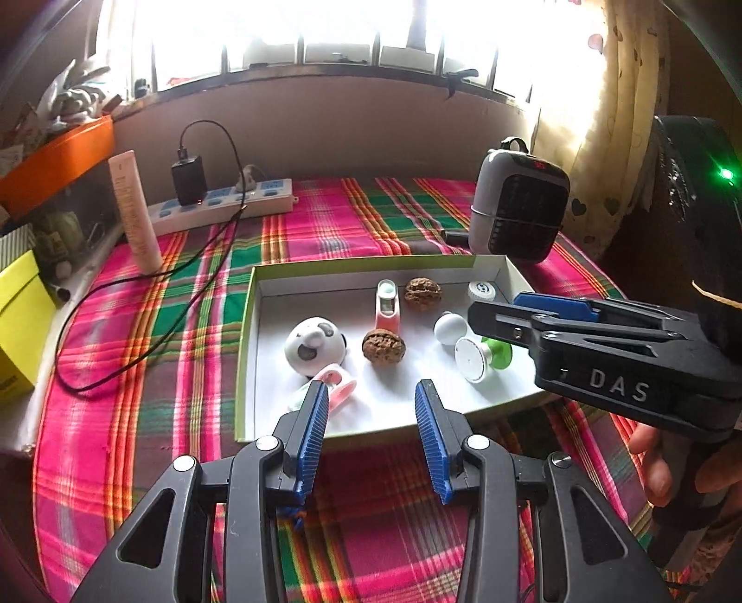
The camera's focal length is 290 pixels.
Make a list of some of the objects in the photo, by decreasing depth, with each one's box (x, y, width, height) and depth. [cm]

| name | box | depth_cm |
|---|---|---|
| white power strip | [148, 179, 148, 57] | 34.5 |
| black power adapter | [171, 146, 37, 60] | 30.4 |
| gray portable speaker | [468, 137, 102, 126] | 25.5 |
| white shallow box | [235, 256, 317, 186] | 24.3 |
| brown walnut | [404, 277, 37, 34] | 22.8 |
| pink plastic clip | [375, 279, 25, 55] | 21.1 |
| white ball | [434, 312, 33, 34] | 20.9 |
| brown walnut | [362, 329, 44, 35] | 18.9 |
| pink plastic clip | [289, 364, 68, 50] | 16.8 |

